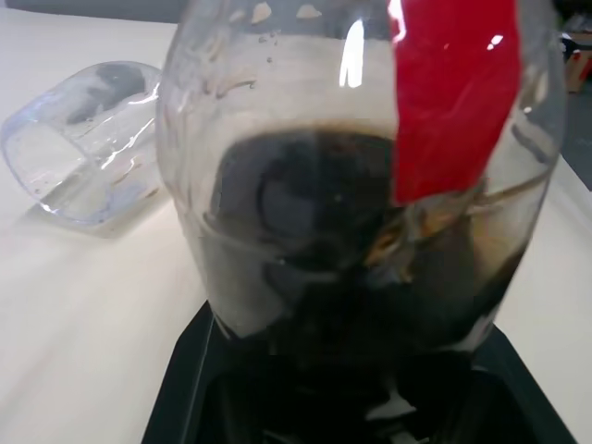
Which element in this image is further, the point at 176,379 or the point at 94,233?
the point at 94,233

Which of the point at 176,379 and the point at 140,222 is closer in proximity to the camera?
the point at 176,379

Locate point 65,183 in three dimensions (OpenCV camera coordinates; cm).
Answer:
(-12.7, -2.2, 19.9)

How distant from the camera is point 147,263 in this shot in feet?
0.567

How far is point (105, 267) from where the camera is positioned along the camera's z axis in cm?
17.0

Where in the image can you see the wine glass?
[79, 143]

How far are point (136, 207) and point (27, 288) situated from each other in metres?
0.065

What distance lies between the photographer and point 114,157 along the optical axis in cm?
17.1

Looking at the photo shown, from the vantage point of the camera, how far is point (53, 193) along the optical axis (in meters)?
0.195

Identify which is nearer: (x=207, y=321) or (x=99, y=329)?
(x=207, y=321)

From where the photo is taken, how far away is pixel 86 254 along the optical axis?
0.176 meters

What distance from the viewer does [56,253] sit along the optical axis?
0.176 m

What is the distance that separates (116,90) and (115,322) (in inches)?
4.52

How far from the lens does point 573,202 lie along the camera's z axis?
20.9 cm

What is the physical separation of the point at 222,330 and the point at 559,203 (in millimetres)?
214

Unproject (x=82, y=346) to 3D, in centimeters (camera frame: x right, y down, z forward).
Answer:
(-8.1, 4.7, 13.7)

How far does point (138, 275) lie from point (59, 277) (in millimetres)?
35

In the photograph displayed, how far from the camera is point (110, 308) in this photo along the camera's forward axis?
0.497 ft
